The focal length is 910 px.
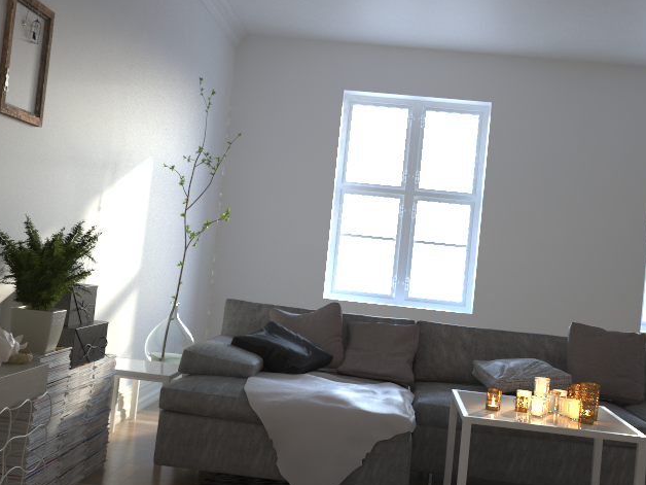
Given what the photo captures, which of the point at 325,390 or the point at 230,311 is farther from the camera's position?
the point at 230,311

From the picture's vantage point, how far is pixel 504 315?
7.31 metres

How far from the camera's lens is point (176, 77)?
5724mm

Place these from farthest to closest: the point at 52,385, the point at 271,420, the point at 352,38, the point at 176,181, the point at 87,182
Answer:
1. the point at 352,38
2. the point at 176,181
3. the point at 87,182
4. the point at 271,420
5. the point at 52,385

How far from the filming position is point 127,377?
4836 mm

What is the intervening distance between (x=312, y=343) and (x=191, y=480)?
1.00 m

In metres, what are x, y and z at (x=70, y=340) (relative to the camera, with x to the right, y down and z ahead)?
(-1.00, 0.39, 3.63)

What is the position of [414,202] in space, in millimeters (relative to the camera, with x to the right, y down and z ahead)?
(759, -336, 7607)

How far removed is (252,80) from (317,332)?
3174 millimetres

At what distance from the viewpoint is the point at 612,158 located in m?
7.27

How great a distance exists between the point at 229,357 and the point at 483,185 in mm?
3666

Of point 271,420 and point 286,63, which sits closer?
point 271,420

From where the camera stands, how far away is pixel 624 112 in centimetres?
727

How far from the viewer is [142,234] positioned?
17.5 feet

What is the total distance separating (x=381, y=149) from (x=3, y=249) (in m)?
4.73

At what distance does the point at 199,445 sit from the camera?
388 cm

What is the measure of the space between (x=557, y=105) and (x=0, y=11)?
5100 millimetres

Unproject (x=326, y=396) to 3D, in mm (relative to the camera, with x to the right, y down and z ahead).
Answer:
(15, 658, 3922)

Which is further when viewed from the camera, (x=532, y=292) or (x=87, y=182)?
(x=532, y=292)

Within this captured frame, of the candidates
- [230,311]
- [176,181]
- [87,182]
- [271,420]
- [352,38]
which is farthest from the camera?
[352,38]

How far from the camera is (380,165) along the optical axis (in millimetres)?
7664

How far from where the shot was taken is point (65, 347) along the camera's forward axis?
3543mm

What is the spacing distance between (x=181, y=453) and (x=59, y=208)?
3.88 ft
